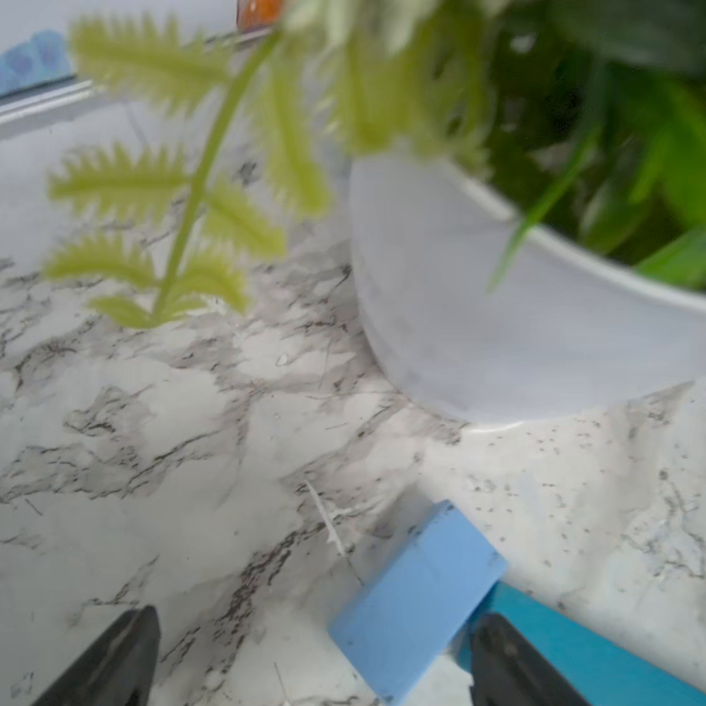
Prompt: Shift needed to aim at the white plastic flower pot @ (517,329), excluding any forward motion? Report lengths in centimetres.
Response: right by 4.3, up by 5.8

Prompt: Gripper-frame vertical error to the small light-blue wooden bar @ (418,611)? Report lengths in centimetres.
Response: down by 3.9

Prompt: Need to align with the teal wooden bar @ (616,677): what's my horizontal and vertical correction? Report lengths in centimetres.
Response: right by 10.0, down by 5.4

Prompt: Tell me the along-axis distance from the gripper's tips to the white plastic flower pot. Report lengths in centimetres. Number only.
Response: 2.2

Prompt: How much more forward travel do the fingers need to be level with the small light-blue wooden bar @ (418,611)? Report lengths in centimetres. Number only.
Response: 3.3

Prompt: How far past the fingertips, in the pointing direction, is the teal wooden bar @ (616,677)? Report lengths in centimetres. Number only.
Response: 2.2

